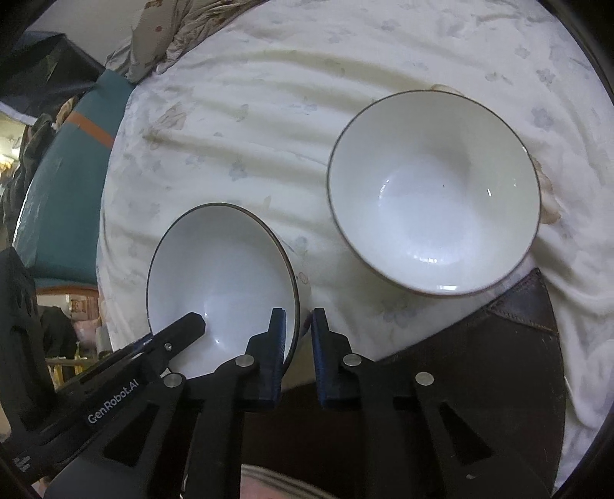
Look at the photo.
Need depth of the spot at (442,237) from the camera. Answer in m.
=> 0.127 meters.
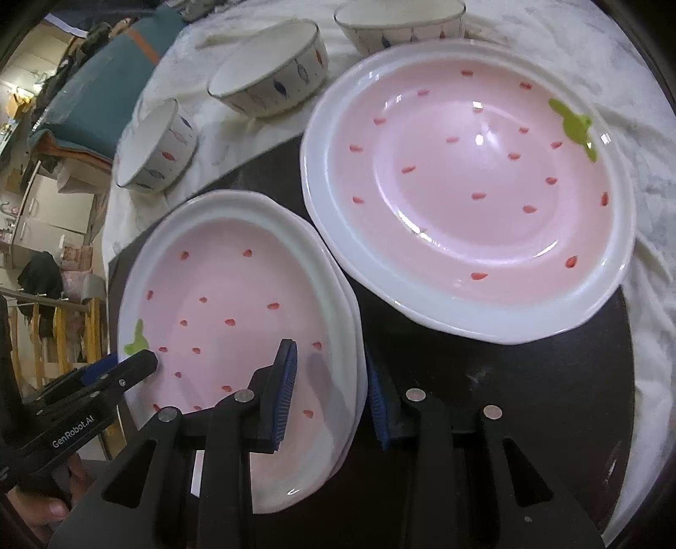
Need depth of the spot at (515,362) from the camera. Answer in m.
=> 0.100 meters.
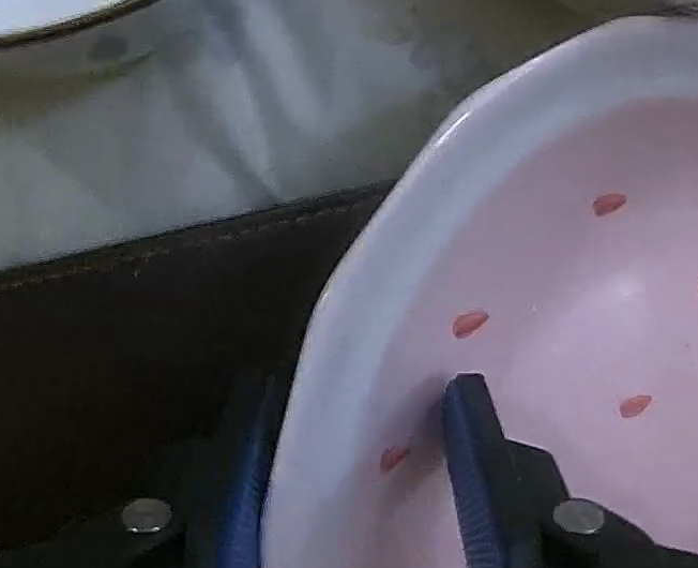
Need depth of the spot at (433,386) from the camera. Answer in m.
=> 0.119 meters.
